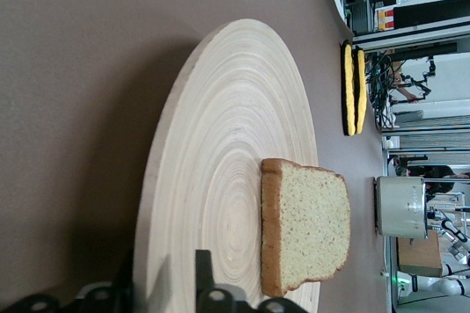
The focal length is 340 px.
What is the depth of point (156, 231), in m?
0.135
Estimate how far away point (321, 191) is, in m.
0.337
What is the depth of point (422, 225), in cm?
130.1
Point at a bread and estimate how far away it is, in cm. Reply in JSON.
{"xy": [306, 210], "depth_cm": 31.6}
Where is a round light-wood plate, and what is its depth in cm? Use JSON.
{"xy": [236, 112], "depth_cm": 24.4}
